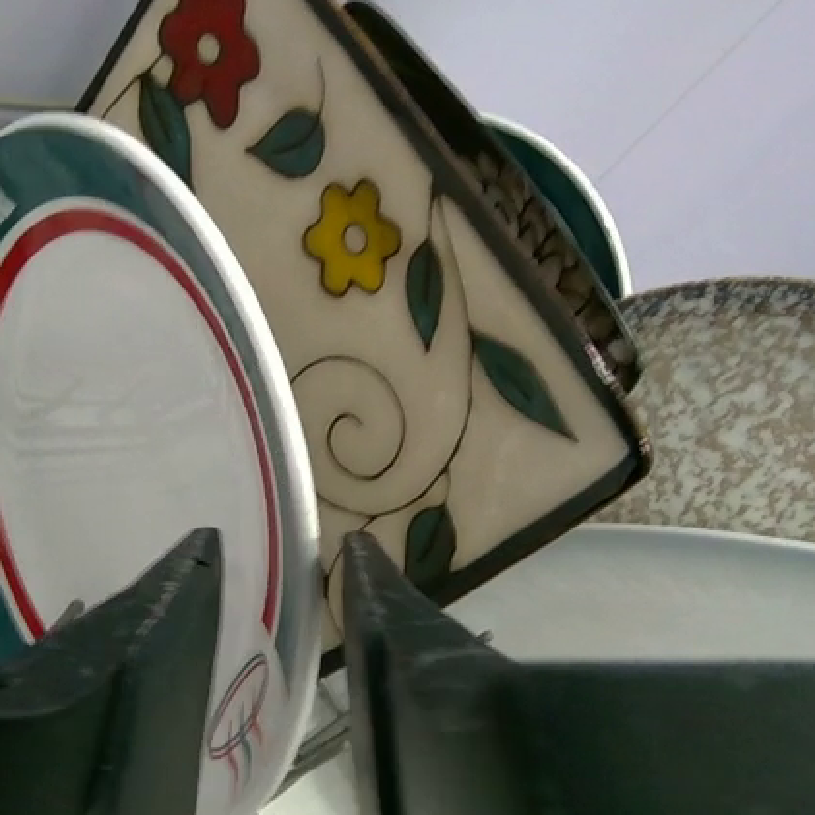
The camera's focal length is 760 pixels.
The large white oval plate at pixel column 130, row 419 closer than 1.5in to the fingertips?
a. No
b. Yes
a
